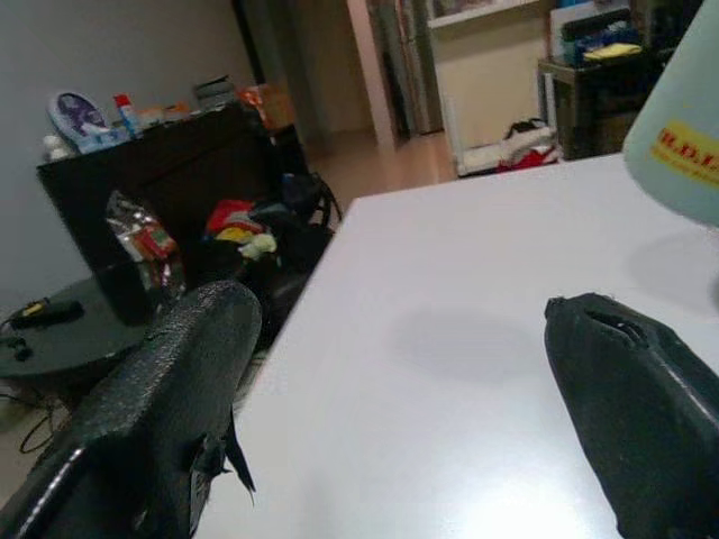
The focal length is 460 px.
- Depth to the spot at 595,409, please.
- 3.2in
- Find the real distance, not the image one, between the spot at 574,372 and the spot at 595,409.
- 0.3in
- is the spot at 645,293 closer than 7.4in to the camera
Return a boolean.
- False
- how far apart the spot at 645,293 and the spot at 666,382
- 13.7in
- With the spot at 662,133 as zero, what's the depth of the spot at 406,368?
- 6.0in
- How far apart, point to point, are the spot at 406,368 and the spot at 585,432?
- 11.2in
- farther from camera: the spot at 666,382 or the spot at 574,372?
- The spot at 574,372
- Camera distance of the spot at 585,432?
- 3.4in
